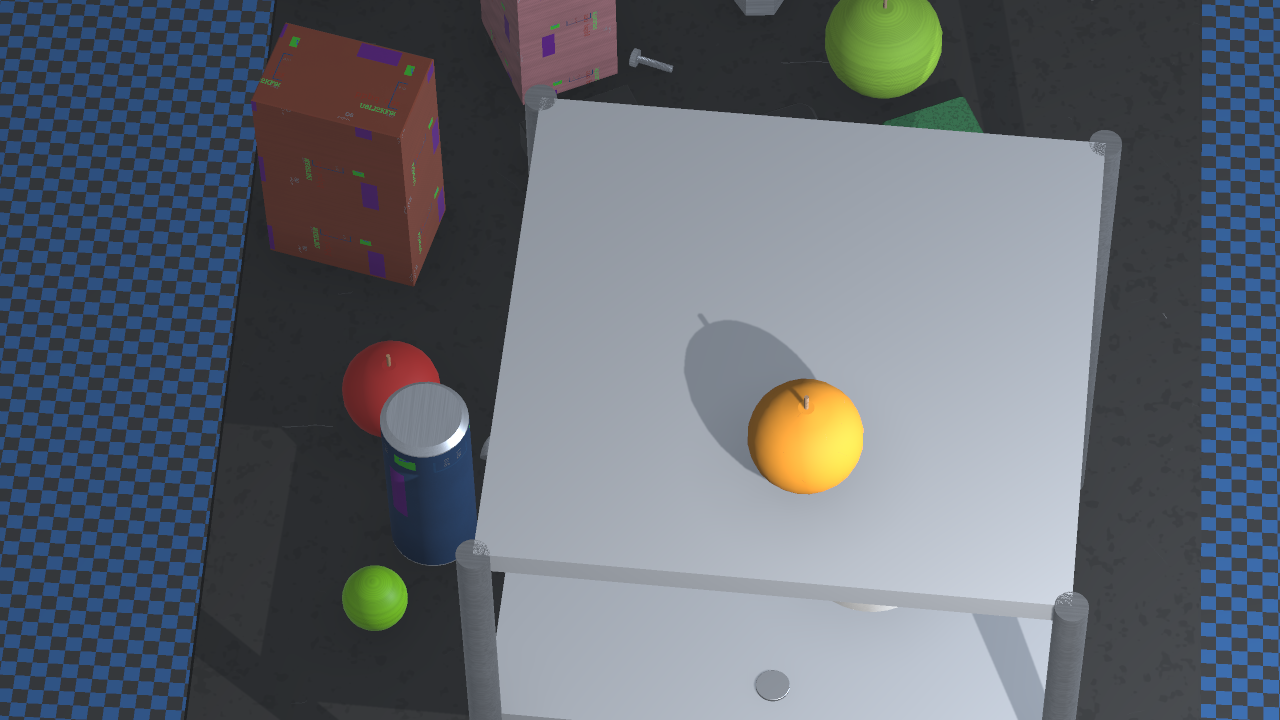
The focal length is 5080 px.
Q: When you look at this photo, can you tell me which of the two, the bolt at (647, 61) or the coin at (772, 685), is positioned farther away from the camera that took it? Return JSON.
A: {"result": "bolt"}
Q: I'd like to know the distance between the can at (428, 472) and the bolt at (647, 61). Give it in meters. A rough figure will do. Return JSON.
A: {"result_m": 0.4}
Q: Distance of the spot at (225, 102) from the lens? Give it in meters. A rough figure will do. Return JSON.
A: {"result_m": 4.1}
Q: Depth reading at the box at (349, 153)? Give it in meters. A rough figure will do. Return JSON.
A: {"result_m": 3.1}
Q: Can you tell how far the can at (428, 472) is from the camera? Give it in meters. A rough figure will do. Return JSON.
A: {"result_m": 3.0}
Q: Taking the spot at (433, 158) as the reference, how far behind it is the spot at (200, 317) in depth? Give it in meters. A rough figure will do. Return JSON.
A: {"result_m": 0.8}
